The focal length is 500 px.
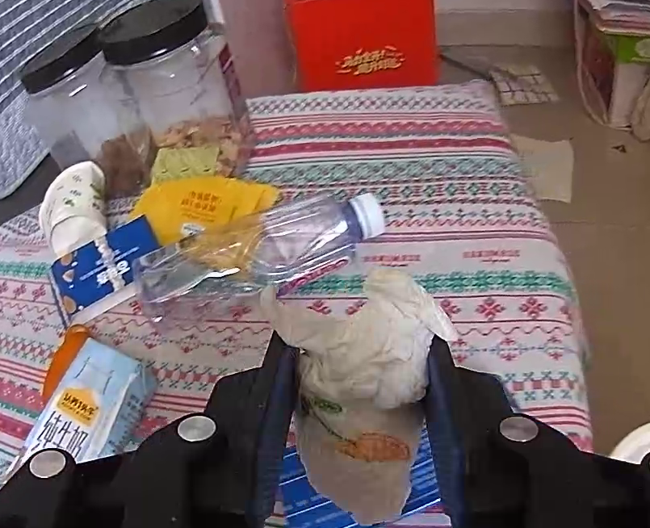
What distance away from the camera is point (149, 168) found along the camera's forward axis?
1.438 ft

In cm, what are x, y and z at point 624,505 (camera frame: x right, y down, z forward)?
(4.6, 4.0, 6.2)

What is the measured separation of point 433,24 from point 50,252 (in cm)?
69.8

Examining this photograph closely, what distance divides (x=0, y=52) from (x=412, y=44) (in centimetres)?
67.7

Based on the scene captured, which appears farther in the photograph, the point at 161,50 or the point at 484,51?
the point at 484,51

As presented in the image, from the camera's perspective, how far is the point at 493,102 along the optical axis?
479 mm

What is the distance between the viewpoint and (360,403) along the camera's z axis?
0.104 meters

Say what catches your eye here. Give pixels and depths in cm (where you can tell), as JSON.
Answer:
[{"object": "blue box", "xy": [324, 509]}, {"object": "crumpled tissue", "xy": [370, 341], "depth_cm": 10.4}, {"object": "crushed plastic bottle", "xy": [265, 252], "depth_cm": 32.2}, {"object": "red box", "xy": [362, 18], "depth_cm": 75.6}]

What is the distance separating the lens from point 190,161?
42.8 centimetres

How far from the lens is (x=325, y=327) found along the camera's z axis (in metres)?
0.111

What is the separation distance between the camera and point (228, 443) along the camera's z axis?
0.265 ft

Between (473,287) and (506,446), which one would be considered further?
(473,287)

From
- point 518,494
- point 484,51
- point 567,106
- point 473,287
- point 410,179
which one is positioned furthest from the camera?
point 484,51

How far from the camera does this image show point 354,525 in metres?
0.198

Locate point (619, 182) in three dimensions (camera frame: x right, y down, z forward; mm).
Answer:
(487, -127, 714)

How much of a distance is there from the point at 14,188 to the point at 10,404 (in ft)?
1.418

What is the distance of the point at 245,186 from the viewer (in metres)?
0.379

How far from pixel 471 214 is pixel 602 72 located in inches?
27.26
